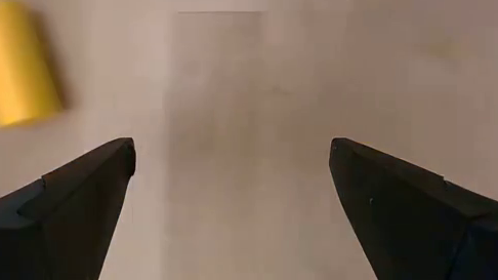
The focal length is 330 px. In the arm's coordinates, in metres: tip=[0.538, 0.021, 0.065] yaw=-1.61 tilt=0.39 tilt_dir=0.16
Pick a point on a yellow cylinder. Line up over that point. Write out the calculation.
Yellow cylinder: at (6, 46)
Spot straight below the gripper: (231, 141)
Offset right in the image ≈ -0.108 m
Offset up in the image ≈ 0.047 m
Image right, in the arm's axes = (cos(yaw), sin(yaw)) = (cos(-1.61), sin(-1.61)) = (-0.039, -0.999)
Image up, in the arm's axes = (-sin(yaw), cos(yaw)) = (0.999, -0.039)
Move = offset right × image right + offset up × image up = -0.108 × (-0.039, -0.999) + 0.047 × (0.999, -0.039) = (0.051, 0.106) m
Target = tip + move = (0.538, 0.021) + (0.051, 0.106) = (0.589, 0.127) m
Distance to move = √(0.051² + 0.106²) = 0.118 m
Lined up already (within 0.02 m)? 0.118 ≥ 0.02, so no
